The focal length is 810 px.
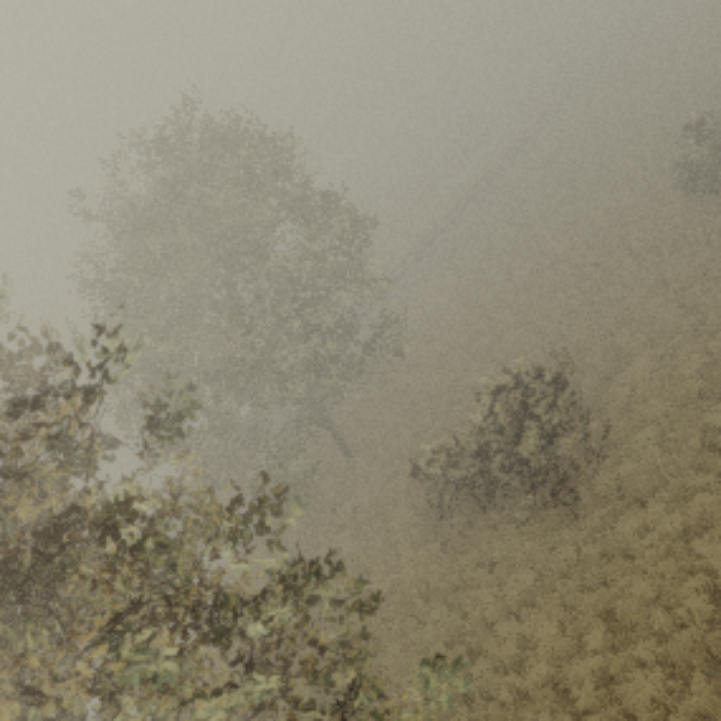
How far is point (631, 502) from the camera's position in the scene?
19231 mm

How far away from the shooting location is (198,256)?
87.1 feet

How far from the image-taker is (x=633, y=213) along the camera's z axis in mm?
34807

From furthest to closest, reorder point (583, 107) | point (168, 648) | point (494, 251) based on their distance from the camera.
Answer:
point (583, 107) > point (494, 251) > point (168, 648)

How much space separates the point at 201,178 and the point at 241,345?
6.43 meters

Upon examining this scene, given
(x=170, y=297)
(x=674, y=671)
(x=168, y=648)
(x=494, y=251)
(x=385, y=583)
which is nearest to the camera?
(x=168, y=648)

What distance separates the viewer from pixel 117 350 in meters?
8.41

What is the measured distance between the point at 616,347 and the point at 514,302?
833cm

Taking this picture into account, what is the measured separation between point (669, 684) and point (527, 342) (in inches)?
676

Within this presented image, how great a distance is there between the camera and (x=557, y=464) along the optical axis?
22.0 meters

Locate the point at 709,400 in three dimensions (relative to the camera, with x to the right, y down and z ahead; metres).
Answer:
(8.71, 1.07, 20.99)

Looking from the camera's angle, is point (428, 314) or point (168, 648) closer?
point (168, 648)

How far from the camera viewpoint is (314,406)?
30040 millimetres

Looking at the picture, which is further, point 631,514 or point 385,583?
point 385,583

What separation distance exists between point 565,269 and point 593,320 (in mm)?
5576

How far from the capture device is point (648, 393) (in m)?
22.7

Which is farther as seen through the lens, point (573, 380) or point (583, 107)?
point (583, 107)

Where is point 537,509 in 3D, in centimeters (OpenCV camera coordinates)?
(422, 365, 1977)
